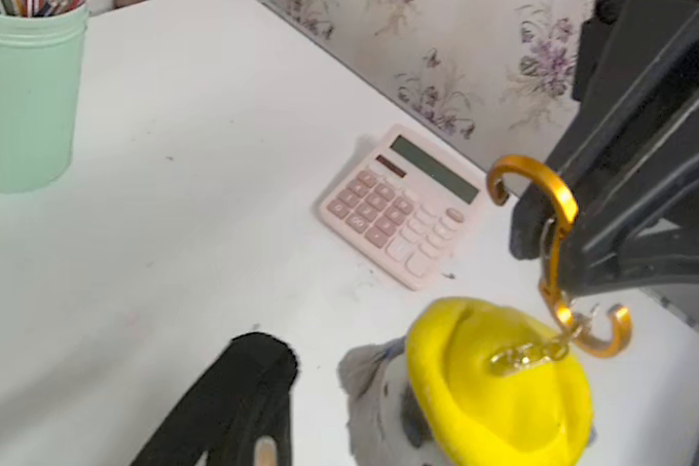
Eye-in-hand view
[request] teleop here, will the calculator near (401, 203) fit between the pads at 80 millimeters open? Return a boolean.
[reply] False
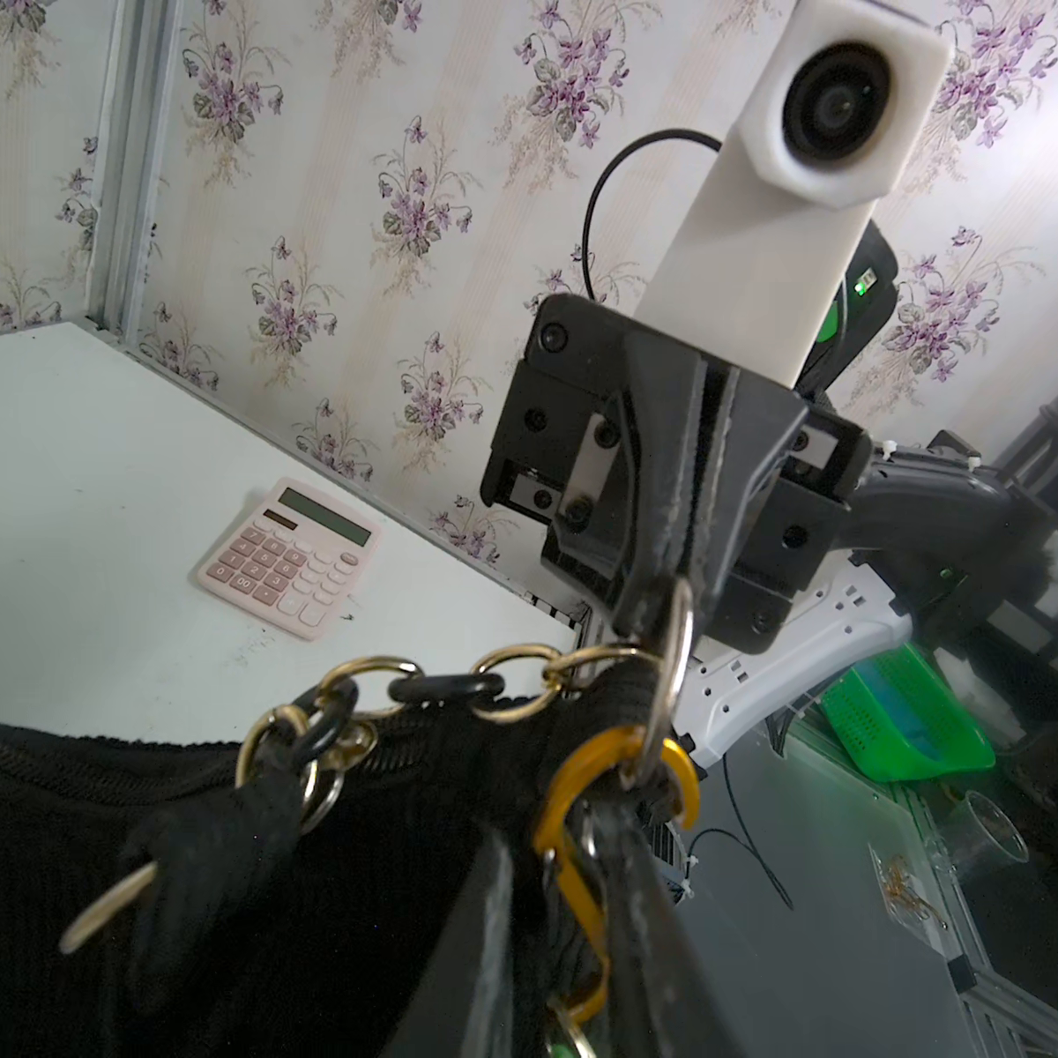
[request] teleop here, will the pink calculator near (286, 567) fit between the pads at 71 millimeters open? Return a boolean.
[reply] False
